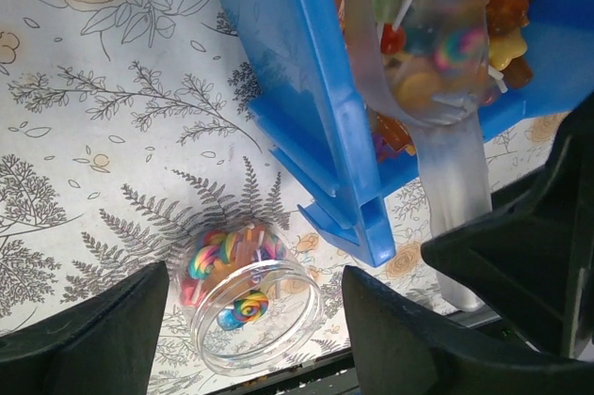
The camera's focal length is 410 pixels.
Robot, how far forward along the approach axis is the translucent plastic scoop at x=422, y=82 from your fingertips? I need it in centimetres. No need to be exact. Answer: 7cm
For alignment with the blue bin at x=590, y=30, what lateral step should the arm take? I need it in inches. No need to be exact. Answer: right: 6in
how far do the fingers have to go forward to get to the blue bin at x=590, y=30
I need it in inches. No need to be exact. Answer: 4in
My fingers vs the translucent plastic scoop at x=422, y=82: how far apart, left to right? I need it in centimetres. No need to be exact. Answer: right: 7cm
